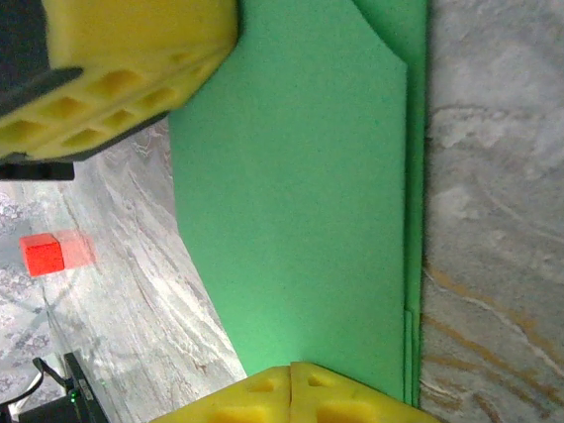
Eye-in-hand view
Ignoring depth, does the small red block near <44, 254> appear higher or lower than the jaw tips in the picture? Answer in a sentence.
In the picture, the small red block near <44, 254> appears higher than the jaw tips.
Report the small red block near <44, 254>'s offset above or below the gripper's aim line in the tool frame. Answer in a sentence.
The up/down move of the end effector in its own frame that lines it up with the small red block near <44, 254> is 103 mm down.
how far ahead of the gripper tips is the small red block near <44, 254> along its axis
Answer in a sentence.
To be level with the small red block near <44, 254>, the gripper must still advance 265 mm.
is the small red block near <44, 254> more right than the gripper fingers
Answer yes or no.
no
